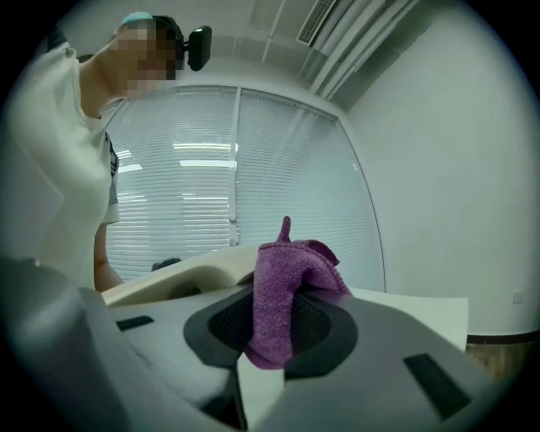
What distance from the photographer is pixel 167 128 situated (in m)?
0.574

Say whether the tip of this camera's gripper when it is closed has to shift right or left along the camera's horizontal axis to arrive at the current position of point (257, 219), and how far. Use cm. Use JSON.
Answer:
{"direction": "left", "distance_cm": 6.1}

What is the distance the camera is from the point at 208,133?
0.647 meters

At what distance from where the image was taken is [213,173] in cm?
60.2

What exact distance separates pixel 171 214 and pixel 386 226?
1.456 metres

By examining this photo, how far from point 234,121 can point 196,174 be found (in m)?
0.466

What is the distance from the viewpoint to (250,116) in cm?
78.3

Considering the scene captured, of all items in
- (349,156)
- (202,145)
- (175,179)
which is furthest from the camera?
(349,156)

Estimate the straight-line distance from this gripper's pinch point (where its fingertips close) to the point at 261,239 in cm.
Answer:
50.2

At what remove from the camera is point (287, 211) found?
68.2 cm

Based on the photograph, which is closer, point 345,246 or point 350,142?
point 345,246

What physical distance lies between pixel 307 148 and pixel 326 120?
2.102 ft

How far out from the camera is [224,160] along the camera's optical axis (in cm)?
63.5

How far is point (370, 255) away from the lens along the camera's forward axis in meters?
0.823

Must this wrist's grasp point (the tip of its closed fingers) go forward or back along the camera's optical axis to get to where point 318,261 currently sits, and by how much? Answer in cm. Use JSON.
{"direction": "back", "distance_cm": 2.9}

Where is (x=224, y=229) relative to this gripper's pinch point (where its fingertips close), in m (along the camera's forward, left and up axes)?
(0.451, 0.205, -0.002)

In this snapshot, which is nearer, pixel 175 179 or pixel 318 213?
pixel 175 179

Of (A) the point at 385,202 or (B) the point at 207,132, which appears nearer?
(B) the point at 207,132

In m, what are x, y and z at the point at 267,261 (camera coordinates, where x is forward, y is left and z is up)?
(0.076, 0.003, -0.028)

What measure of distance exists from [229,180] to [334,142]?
39.76 inches

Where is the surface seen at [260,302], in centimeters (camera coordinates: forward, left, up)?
(6.7, 0.7, -5.0)

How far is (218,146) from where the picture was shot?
0.644 meters

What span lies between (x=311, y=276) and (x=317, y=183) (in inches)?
32.15

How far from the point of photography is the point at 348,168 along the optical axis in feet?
3.147

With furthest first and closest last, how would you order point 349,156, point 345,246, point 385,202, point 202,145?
point 349,156, point 385,202, point 345,246, point 202,145

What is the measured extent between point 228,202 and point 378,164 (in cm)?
127.6

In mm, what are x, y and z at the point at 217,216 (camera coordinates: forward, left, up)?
(561, 251, 3)
